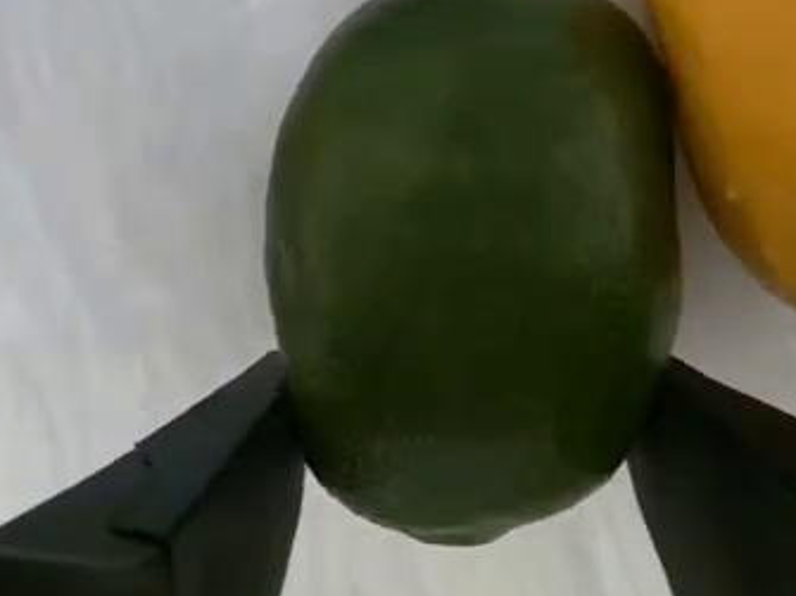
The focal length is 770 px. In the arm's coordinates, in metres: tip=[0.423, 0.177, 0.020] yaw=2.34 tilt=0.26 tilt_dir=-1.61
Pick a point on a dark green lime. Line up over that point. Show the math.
Dark green lime: pixel (469, 229)
Going straight down, the gripper lands at: (476, 390)
Error right in the image ≈ 0.002 m
Error up in the image ≈ 0.026 m
Image right, in the arm's axes = (cos(yaw), sin(yaw)) = (cos(2.34), sin(2.34)) = (-0.696, 0.718)
Image up, in the arm's axes = (-sin(yaw), cos(yaw)) = (-0.718, -0.696)
Move = error right × image right + error up × image up = 0.002 × (-0.696, 0.718) + 0.026 × (-0.718, -0.696) = (-0.020, -0.017) m
Target = tip + move = (0.423, 0.177) + (-0.020, -0.017) = (0.403, 0.160) m
Length of the move = √((-0.020)² + (-0.017)²) = 0.026 m
Lined up already (within 0.02 m)? 0.026 ≥ 0.02, so no
